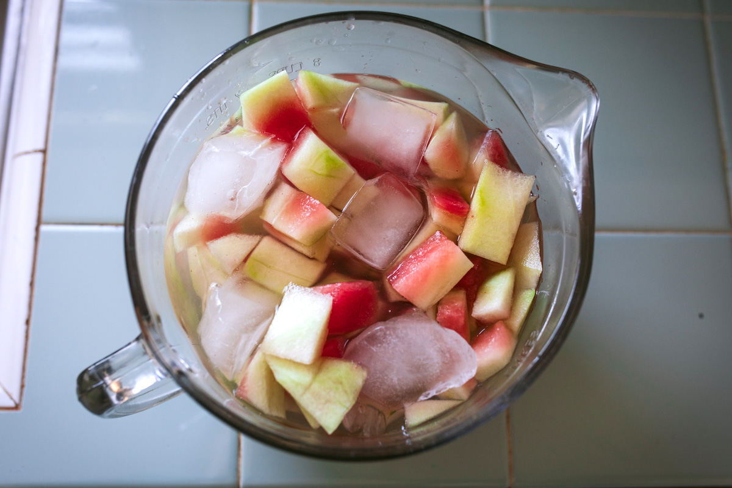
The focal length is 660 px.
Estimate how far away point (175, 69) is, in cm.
35.1
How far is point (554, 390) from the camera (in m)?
0.335
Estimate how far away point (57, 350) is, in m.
0.327
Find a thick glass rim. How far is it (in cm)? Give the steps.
Location: (439, 435)
Opposite edges: (128, 260), (593, 216)
Size in pixels = sqrt((593 - 128)^2 + (260 - 216)^2) = 467 px
Real size ≈ 18.2 cm
Depth = focal length * real size / size in pixels = 660 * 18.2 / 467 = 25.7 cm
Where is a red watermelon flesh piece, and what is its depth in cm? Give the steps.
Location: (429, 271)
Opposite edges: (399, 293), (460, 249)
Size in pixels = sqrt((460 - 399)^2 + (293 - 249)^2) = 75 px
Real size ≈ 3.1 cm
Depth = focal length * real size / size in pixels = 660 * 3.1 / 75 = 27.3 cm
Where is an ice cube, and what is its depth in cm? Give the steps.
Location: (410, 358)
Opposite edges: (343, 357), (476, 360)
Size in pixels = sqrt((476 - 343)^2 + (360 - 357)^2) = 133 px
Real size ≈ 5.4 cm
Depth = focal length * real size / size in pixels = 660 * 5.4 / 133 = 26.8 cm
